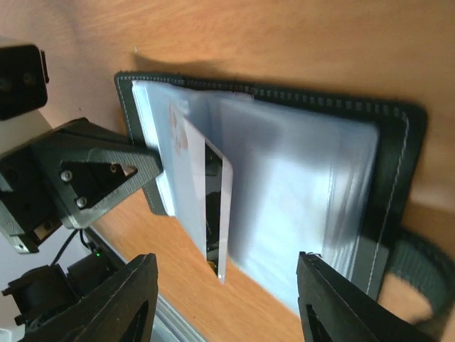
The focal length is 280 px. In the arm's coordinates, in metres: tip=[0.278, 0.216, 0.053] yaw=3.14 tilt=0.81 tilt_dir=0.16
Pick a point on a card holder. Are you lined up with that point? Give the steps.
Card holder: at (399, 122)
Spot straight below the gripper: (284, 222)
Gap right in the image ≈ 0.026 m
Gap up in the image ≈ 0.049 m
Image right, in the arm's axes = (cos(yaw), sin(yaw)) = (cos(3.14), sin(3.14)) = (-1.000, 0.002)
Image up, in the arm's axes = (-sin(yaw), cos(yaw)) = (-0.002, -1.000)
Move = gap right × image right + gap up × image up = 0.026 × (-1.000, 0.002) + 0.049 × (-0.002, -1.000) = (-0.026, -0.049) m
Goal = tip + move = (0.278, 0.216) + (-0.026, -0.049) = (0.252, 0.167) m
Distance to move = √((-0.026)² + (-0.049)²) = 0.055 m
Lined up (within 0.02 m)? 0.055 ≥ 0.02, so no
